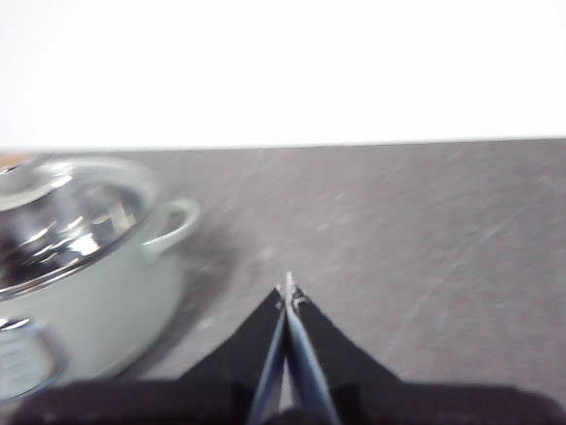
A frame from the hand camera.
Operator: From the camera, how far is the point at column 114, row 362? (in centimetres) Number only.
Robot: 37.6
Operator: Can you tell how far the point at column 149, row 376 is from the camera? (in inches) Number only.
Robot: 15.9
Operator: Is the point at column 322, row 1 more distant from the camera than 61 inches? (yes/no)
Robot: no
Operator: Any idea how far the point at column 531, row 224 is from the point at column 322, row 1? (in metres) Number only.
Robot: 0.438
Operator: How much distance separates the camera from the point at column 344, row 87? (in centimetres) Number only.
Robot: 73.1
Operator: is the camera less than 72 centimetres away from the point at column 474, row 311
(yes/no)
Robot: yes
